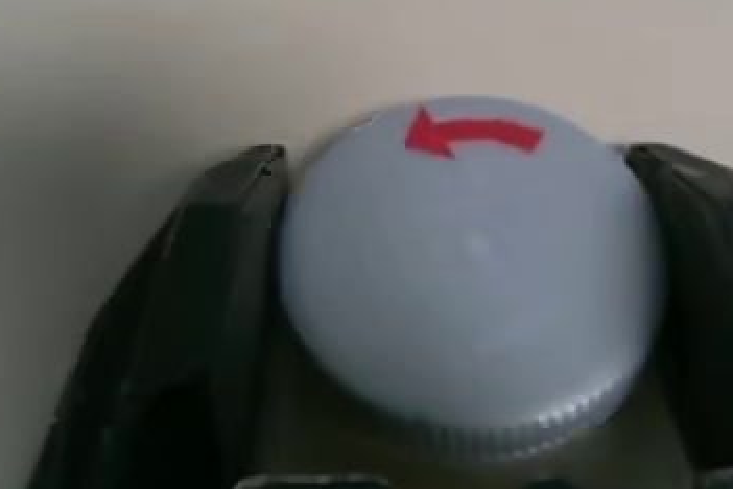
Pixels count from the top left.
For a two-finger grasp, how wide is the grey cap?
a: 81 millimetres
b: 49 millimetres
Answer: b
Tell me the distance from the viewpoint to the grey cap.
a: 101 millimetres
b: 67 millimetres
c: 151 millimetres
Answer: a
